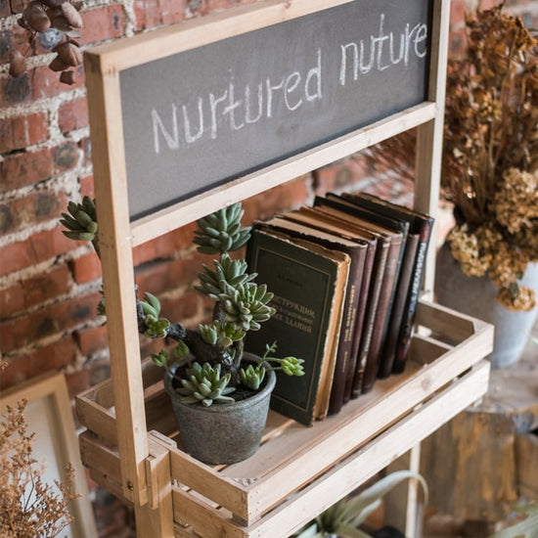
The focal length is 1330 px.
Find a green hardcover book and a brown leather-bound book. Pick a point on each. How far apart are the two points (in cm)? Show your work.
Green hardcover book: pixel (299, 316), depth ≈ 153.2 cm
Brown leather-bound book: pixel (350, 292), depth ≈ 154.0 cm
Gap in the image plane ≈ 6.5 cm
Depth gap = 154.0 − 153.2 = 0.8 cm
Distance = √(gap in the image plane² + depth gap²) = √(6.5² + 0.8²) = 6.5 cm
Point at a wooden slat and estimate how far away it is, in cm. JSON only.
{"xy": [346, 425], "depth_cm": 150.1}
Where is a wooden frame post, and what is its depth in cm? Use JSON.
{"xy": [116, 274], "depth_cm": 131.6}
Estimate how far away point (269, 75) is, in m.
1.385
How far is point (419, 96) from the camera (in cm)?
160.3
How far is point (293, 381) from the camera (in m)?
1.567
